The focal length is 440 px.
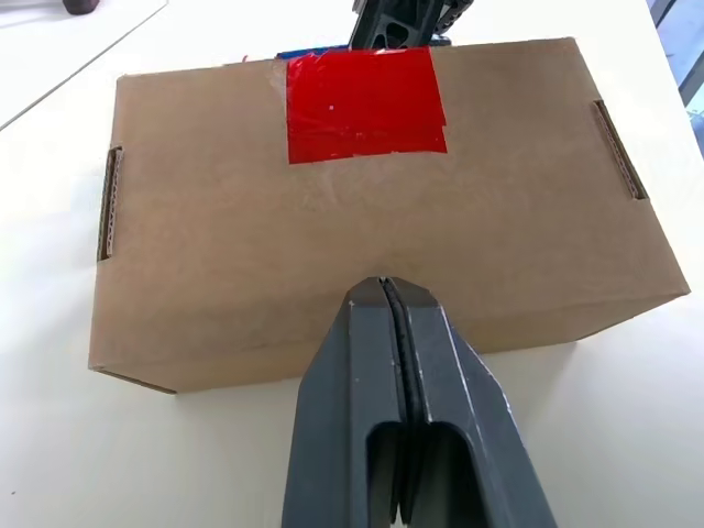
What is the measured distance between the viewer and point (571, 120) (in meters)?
0.123

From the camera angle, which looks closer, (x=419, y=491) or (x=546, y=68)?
(x=419, y=491)

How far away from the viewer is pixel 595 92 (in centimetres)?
12.8

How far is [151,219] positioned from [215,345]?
38mm

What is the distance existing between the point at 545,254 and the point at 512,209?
14mm

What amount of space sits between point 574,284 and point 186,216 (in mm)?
98

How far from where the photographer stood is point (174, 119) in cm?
11.9

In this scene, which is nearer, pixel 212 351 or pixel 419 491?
pixel 419 491

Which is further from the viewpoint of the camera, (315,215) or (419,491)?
(315,215)

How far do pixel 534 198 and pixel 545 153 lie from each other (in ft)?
0.050

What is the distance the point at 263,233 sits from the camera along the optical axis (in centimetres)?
10.9

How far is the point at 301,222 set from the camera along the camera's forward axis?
108 mm

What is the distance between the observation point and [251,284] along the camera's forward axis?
10.5 centimetres

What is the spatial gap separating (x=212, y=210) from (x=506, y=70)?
9.3 cm

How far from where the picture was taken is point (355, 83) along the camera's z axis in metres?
0.122

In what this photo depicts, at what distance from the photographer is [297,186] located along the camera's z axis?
113 millimetres

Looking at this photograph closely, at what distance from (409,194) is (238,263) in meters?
0.046

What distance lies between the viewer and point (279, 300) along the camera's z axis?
0.335 ft

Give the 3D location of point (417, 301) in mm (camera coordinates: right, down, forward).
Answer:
(11, 6, 76)

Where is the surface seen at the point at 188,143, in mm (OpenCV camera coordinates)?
(-45, -33, 118)

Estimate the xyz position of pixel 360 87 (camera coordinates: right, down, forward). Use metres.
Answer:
(0.002, -0.050, 0.121)
